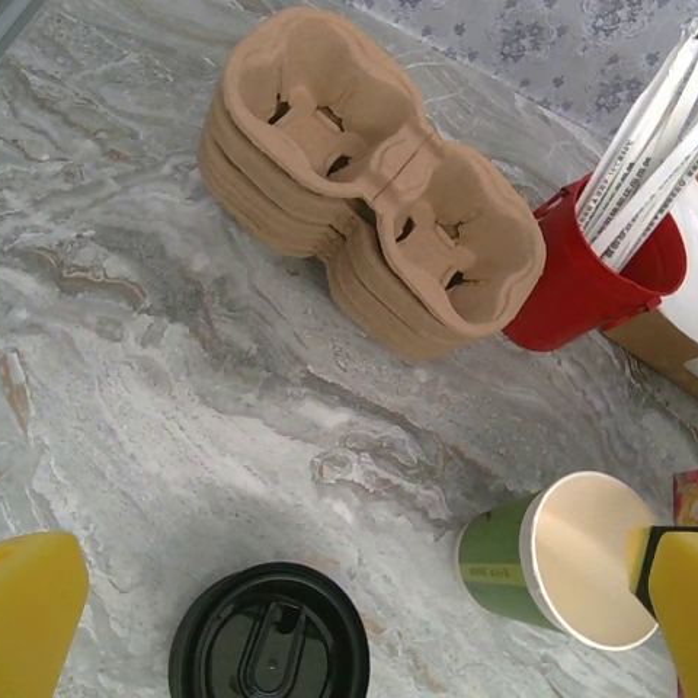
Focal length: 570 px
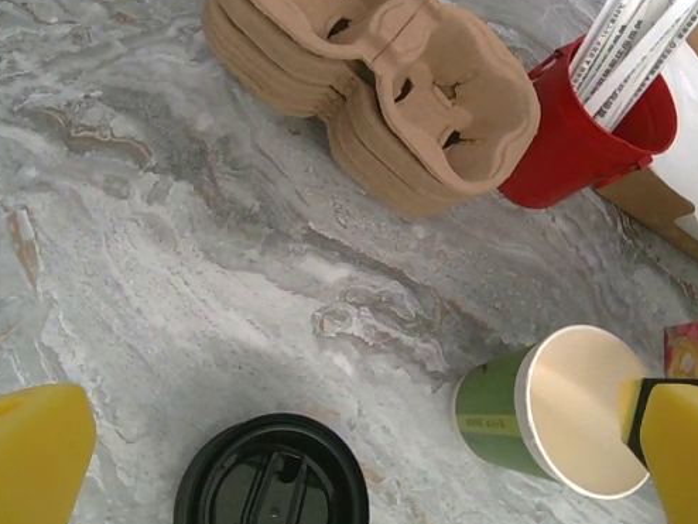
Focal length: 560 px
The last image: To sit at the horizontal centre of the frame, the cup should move left.
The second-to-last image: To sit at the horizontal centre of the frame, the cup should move left.
